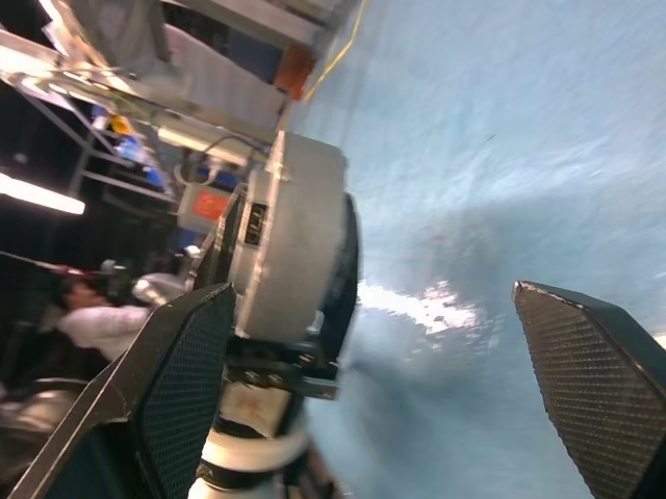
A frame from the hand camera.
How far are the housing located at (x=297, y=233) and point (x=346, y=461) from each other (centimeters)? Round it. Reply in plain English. The 3D distance between the housing located at (x=297, y=233) and point (x=346, y=461) comes to 22 cm.
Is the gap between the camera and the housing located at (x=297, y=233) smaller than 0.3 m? yes
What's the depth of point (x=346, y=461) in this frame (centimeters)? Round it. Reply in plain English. From the viewpoint of this photo, point (x=346, y=461) is 28 cm away.
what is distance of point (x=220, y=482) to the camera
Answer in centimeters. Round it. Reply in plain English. In camera coordinates, point (x=220, y=482) has a depth of 19 cm.
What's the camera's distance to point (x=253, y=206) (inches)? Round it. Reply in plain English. From where the picture was taken, point (x=253, y=206) is about 5 in away.
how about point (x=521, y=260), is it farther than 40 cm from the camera no
